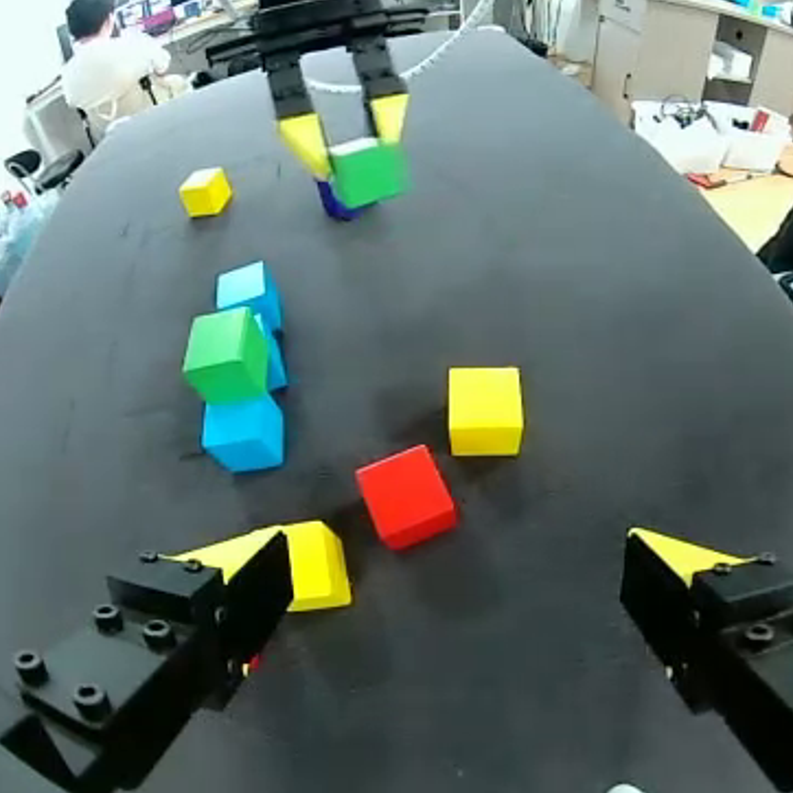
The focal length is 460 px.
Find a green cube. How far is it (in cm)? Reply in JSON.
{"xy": [226, 351], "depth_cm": 17.6}
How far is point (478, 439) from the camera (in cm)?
19.5
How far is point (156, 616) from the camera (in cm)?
5.8
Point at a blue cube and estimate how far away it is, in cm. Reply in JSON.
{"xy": [242, 432], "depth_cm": 18.6}
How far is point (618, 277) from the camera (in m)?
0.274
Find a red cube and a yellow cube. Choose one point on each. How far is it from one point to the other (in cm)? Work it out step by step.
Red cube: at (412, 509), depth ≈ 16.8 cm
Yellow cube: at (485, 395), depth ≈ 19.3 cm
Offset across the image ≈ 5.1 cm
Depth offset = 19.3 - 16.8 = 2.5 cm
Distance = sqrt(offset across the image^2 + depth offset^2) = sqrt(5.1^2 + 2.5^2) = 5.7 cm
